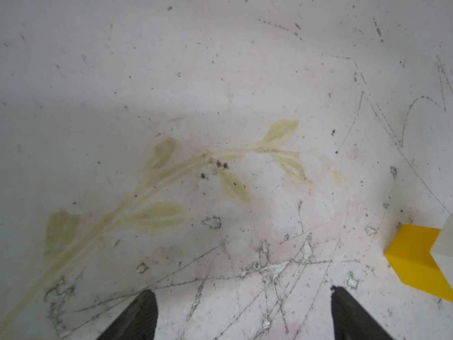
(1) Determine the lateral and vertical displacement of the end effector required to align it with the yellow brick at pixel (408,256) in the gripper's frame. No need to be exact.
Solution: Go 12 centimeters to the right and 4 centimeters down.
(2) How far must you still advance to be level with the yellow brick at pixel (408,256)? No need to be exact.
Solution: The yellow brick at pixel (408,256): 6 centimeters.
